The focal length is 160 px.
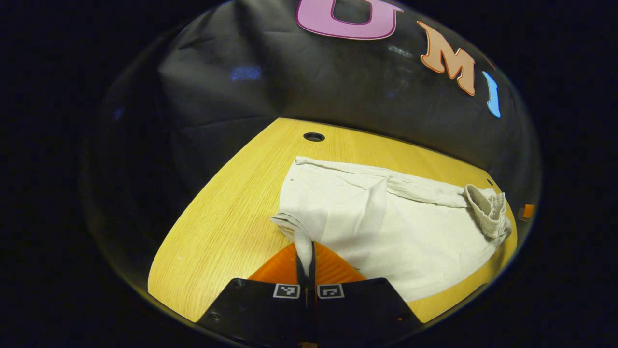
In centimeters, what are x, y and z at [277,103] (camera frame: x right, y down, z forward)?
(-9.1, -23.6, 38.6)

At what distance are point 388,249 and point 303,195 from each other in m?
0.132

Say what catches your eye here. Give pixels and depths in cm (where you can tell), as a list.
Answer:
- white trousers [386,227]: 16.7 cm
- elastic waist [485,210]
- wooden worktop [227,212]: 16.5 cm

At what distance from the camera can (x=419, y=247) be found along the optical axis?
0.140 meters

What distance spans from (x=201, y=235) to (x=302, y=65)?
0.446 m

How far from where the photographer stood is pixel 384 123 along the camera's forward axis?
0.413 metres

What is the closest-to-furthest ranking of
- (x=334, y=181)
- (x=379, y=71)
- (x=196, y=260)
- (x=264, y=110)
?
1. (x=196, y=260)
2. (x=334, y=181)
3. (x=379, y=71)
4. (x=264, y=110)

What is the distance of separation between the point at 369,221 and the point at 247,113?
1.421ft

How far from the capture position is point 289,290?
0.204ft

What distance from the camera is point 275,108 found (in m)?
0.396

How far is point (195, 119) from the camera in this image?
1.178 ft

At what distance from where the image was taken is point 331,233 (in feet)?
0.519

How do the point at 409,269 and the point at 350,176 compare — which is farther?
the point at 350,176

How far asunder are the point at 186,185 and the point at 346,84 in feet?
2.236

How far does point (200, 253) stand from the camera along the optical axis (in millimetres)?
114

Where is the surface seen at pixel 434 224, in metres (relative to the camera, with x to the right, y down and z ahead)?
(0.197, 0.084, 0.173)

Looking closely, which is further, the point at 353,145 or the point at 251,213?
the point at 353,145

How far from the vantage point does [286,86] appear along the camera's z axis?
34.5 centimetres
